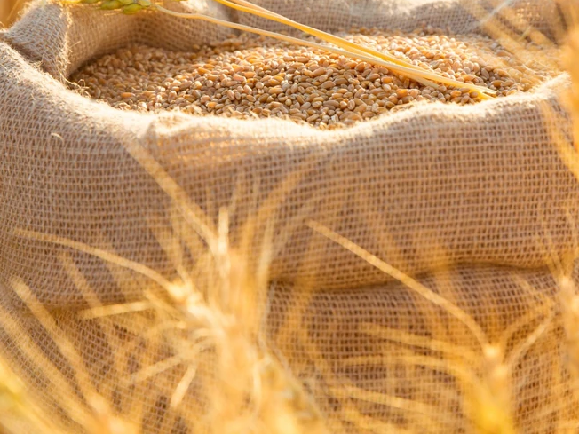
closer: pixel column 522, row 250 or the pile of grain = pixel column 522, row 250
measured depth of pixel column 308, row 194 = 61 centimeters
pixel column 366, row 318 camera distance = 61 centimeters
pixel column 300, row 99 camera depth = 70 centimeters
real distance the pile of grain @ column 298, row 79 to pixel column 300, row 99 = 2 centimeters
true distance pixel column 522, row 250 to pixel column 308, row 194 = 10 centimeters
